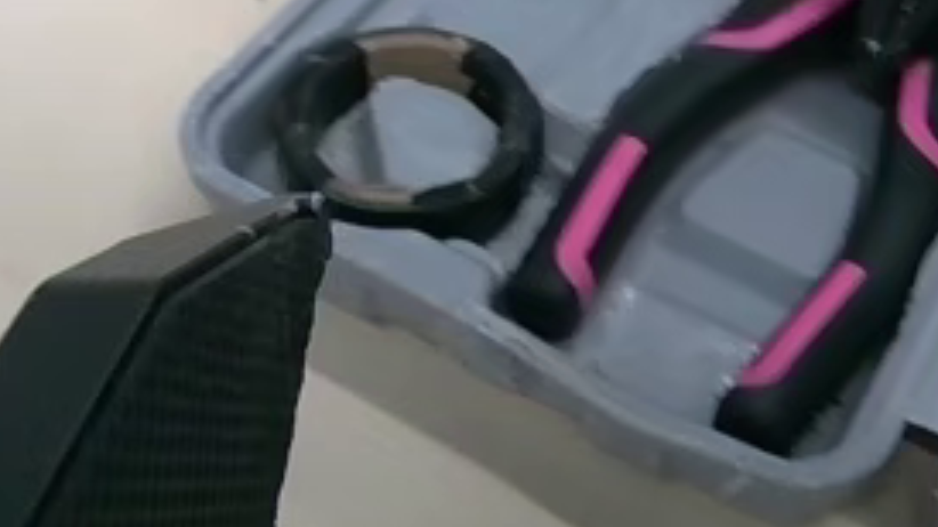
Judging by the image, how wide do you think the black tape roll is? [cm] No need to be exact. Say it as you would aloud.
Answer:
four centimetres
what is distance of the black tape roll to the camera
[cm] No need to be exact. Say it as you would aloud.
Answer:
twenty-one centimetres
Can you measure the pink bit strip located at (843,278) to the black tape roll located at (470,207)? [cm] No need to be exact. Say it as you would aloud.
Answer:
six centimetres
